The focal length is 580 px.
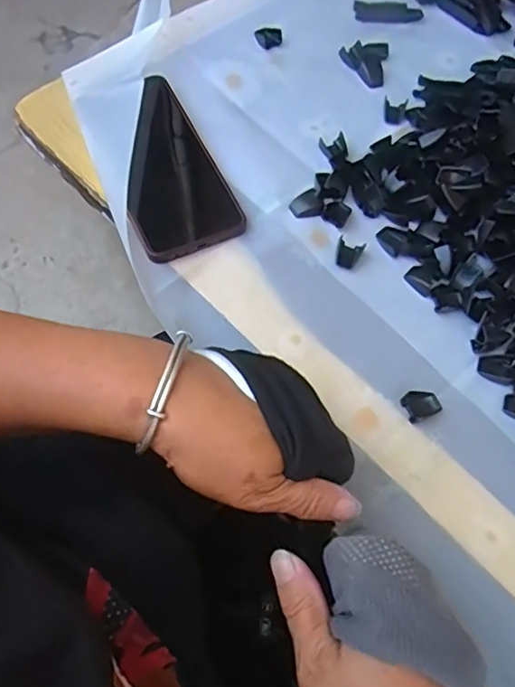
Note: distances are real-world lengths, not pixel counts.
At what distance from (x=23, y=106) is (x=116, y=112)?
95 mm

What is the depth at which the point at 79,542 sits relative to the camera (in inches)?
14.09

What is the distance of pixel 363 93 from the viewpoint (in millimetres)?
505

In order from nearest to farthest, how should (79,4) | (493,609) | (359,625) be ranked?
1. (359,625)
2. (493,609)
3. (79,4)

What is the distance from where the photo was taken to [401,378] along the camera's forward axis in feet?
1.270

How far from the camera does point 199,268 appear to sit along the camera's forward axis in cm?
41.2

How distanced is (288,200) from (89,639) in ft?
1.064

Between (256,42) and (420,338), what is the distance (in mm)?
308

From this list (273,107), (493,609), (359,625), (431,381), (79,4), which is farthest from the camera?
(79,4)

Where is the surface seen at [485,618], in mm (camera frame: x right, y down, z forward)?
(133, 160, 332)

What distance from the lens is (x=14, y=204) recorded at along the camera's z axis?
96.9cm

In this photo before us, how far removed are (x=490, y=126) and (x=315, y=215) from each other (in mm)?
172

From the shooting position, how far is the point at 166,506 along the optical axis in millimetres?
377

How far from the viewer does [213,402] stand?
270mm

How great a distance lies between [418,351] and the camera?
399 mm

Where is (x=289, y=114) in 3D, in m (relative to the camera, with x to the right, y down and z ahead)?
(0.026, -0.189, 0.484)

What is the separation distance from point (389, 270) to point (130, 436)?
240mm

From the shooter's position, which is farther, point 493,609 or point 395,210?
point 395,210

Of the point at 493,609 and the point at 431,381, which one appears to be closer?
the point at 493,609

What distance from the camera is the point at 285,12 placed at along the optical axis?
53.9 cm

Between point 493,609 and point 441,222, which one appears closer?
point 493,609

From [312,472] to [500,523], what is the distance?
139 mm

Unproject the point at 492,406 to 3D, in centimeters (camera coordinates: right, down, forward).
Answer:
(15.4, 4.1, 37.9)
